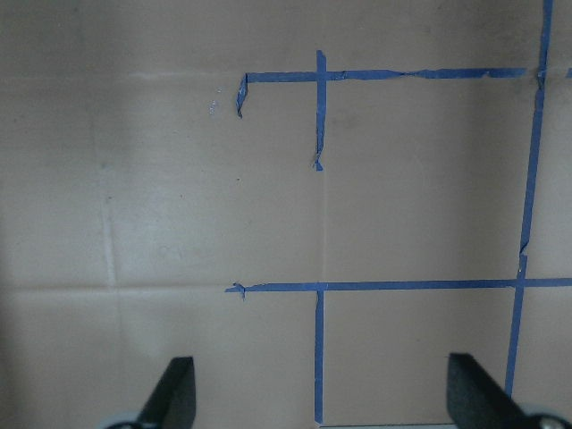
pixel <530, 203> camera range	480 millimetres.
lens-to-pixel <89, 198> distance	476 millimetres.
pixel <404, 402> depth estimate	534 millimetres.
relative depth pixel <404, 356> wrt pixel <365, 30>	80 millimetres.
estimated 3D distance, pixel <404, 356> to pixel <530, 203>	237 millimetres.
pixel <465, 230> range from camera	486 millimetres.
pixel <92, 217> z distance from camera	481 millimetres.
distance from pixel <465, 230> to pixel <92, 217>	434 millimetres.
